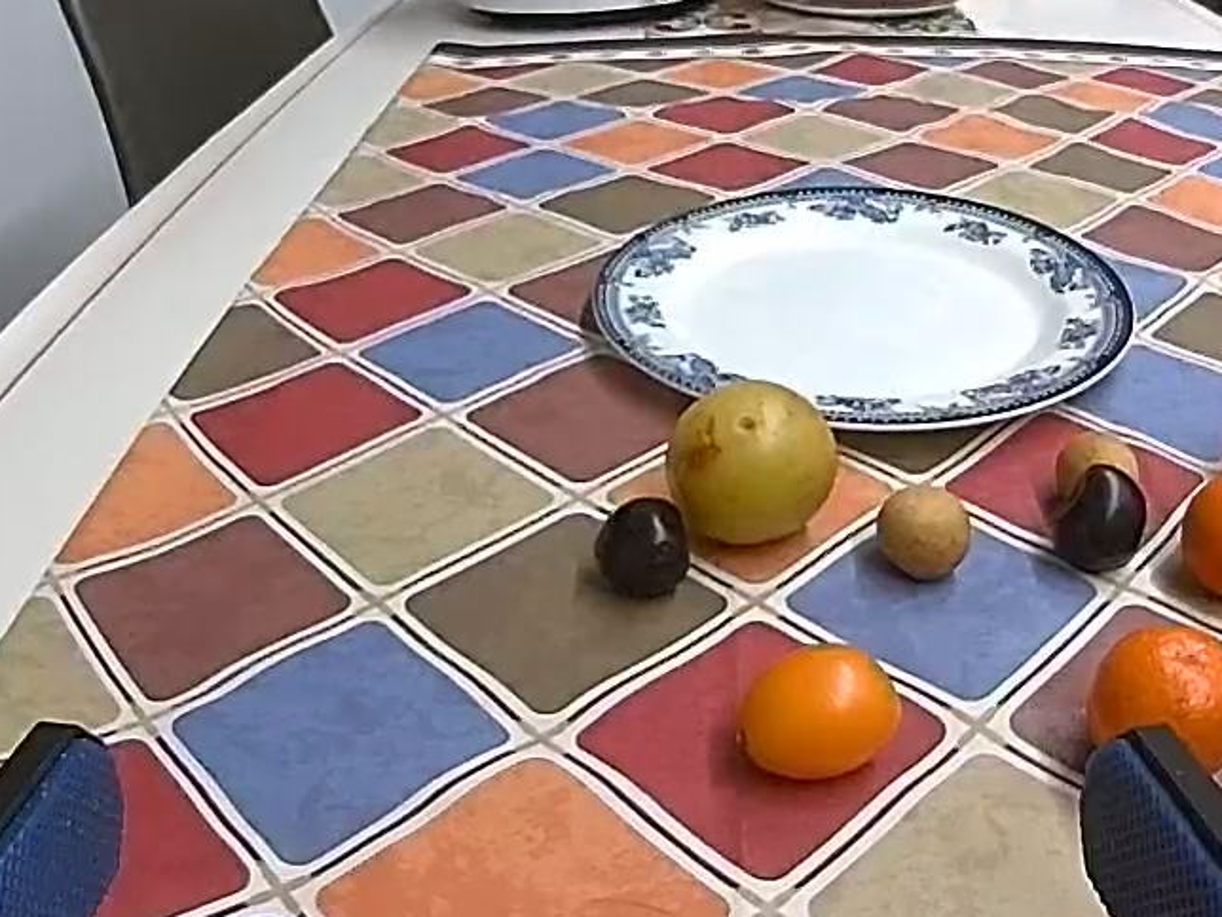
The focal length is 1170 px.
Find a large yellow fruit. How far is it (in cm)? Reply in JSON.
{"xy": [746, 454], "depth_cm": 31.4}
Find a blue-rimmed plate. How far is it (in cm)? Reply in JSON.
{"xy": [904, 308], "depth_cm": 46.0}
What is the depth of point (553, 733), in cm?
27.8
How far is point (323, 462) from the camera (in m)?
0.395
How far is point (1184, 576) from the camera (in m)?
0.309
